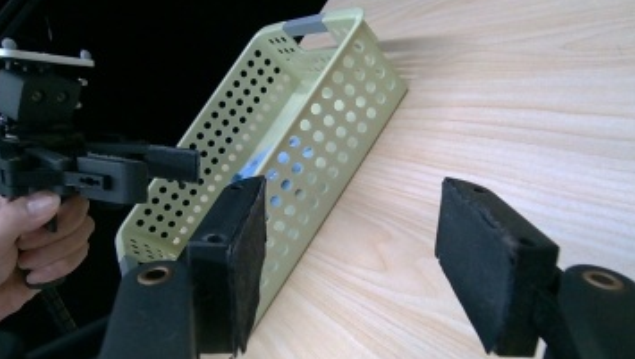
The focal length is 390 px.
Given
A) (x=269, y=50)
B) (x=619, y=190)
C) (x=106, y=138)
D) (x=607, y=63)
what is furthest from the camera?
(x=269, y=50)

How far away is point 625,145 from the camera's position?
0.654 feet

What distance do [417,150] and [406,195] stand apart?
39 millimetres

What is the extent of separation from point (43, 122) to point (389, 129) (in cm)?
26.1

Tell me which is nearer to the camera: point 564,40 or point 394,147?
point 564,40

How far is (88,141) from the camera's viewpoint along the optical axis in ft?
0.919

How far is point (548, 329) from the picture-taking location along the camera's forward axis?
67 mm

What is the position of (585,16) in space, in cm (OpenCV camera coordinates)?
(17.7, -10.8, 25.6)

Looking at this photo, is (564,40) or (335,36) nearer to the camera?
(564,40)

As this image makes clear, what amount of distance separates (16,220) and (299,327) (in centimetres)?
19.5

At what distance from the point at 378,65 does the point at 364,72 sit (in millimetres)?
16

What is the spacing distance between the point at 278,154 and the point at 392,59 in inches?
7.08

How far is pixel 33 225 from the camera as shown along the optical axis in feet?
0.752

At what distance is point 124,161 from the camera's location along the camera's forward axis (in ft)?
0.683

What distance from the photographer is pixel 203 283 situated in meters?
0.071

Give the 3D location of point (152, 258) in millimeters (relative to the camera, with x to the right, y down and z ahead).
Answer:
(-177, 85, 417)

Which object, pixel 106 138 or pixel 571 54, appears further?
pixel 106 138

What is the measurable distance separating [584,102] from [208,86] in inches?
36.27

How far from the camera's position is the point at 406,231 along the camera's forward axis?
26.7 cm

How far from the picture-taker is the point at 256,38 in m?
0.457

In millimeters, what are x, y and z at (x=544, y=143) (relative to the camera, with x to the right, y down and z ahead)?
(135, -21, 230)

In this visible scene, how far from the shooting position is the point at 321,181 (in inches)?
12.47

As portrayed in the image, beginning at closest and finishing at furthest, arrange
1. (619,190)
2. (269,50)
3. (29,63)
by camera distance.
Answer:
(619,190), (29,63), (269,50)
